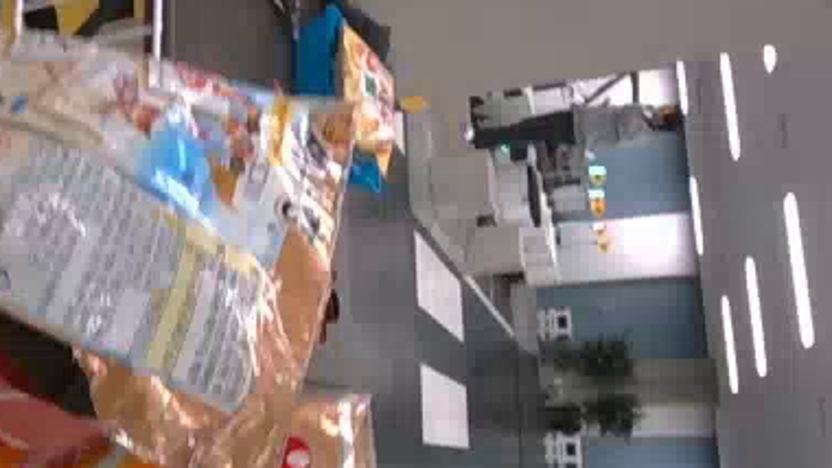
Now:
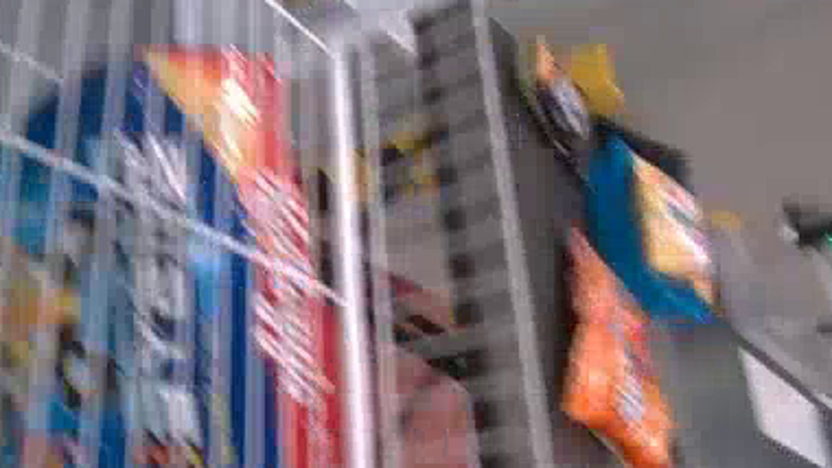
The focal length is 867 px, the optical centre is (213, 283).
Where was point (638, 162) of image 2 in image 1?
[346, 31]
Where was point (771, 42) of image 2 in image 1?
out of view
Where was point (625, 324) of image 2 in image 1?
hidden
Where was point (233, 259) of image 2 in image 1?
out of view
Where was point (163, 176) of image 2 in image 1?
out of view
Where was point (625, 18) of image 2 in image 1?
out of view
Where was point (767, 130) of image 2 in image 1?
[463, 24]
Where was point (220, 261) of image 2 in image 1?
out of view
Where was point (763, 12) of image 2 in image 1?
out of view
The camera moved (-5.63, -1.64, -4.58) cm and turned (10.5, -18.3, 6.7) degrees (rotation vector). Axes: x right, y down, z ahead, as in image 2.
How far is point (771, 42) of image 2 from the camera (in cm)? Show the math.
Match in image 1: out of view, so can't triangulate
Depth by eye ≈ 146.8 cm
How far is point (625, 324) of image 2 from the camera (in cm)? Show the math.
Match in image 1: hidden, so can't triangulate
Depth by eye ≈ 122.0 cm
